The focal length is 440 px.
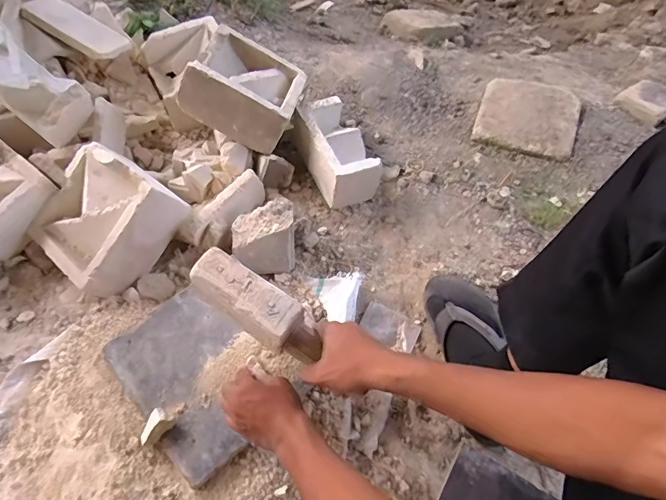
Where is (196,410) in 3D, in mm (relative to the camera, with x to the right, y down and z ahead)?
(-188, 220, 596)

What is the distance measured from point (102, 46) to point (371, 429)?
3.031 ft

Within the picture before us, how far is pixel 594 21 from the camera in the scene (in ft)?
4.646

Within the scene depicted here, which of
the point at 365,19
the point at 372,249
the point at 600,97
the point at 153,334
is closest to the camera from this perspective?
the point at 153,334

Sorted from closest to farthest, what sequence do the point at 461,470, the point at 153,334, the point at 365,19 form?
the point at 461,470, the point at 153,334, the point at 365,19

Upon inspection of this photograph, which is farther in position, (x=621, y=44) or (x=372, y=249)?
(x=621, y=44)

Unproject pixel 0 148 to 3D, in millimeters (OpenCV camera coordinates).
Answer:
(-600, -183, 790)

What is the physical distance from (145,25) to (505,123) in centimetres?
86.1

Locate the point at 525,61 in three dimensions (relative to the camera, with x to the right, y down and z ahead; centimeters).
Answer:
(50.5, -49.2, 119.2)

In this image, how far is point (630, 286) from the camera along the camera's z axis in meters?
0.390

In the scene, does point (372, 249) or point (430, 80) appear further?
point (430, 80)

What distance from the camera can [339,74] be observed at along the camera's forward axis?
106.4 cm

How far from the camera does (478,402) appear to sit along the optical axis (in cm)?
41.2

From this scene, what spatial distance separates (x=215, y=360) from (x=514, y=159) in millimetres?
718

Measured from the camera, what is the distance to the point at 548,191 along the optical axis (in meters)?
0.908

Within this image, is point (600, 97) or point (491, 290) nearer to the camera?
point (491, 290)

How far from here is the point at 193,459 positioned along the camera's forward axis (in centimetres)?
55.9

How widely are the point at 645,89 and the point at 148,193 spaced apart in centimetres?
110.7

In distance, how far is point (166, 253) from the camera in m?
0.818

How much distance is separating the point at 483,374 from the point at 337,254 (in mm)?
439

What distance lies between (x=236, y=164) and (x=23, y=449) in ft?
1.841

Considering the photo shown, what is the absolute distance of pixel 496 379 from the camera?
16.22 inches

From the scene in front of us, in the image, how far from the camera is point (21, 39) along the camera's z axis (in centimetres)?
90.3
